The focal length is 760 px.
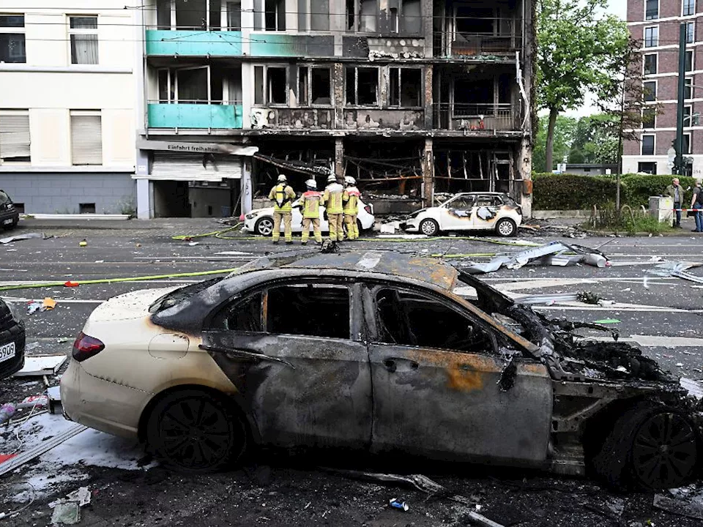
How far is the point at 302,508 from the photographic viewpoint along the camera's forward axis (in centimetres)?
447

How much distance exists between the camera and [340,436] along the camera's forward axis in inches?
190

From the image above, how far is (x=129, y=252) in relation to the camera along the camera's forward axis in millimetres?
17751

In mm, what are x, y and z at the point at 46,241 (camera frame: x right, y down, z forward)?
(-8514, -625, 21584)

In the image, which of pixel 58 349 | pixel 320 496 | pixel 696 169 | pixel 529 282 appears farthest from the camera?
pixel 696 169

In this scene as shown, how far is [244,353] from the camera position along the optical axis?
16.0ft

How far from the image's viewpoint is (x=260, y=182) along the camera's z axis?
30.9 meters

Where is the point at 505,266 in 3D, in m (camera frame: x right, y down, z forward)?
(2.85, 0.06, 13.82)

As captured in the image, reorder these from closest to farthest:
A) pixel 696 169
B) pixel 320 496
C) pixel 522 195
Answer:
pixel 320 496
pixel 522 195
pixel 696 169

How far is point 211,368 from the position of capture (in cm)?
487

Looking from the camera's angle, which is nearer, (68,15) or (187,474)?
(187,474)

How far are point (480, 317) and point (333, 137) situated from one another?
1024 inches

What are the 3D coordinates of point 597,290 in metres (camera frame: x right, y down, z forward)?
(3.81, 0.43, 11.52)

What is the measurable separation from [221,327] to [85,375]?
0.96 metres

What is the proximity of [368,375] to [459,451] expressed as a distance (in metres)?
0.75

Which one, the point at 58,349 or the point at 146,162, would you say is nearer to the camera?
the point at 58,349

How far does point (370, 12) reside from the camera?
30.6 m

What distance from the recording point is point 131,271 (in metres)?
14.0

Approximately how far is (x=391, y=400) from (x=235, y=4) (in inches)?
1142

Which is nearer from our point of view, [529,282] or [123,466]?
[123,466]

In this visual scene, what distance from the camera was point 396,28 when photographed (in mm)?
30525

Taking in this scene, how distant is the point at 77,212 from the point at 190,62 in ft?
24.4

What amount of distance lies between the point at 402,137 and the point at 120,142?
11.2m
